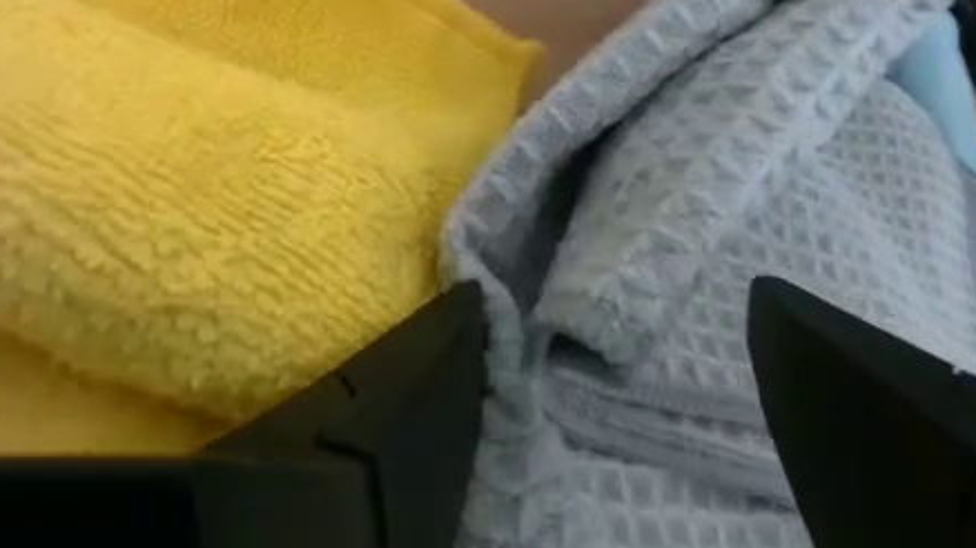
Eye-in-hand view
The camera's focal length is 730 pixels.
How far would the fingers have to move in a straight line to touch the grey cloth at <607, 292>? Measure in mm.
4 millimeters.
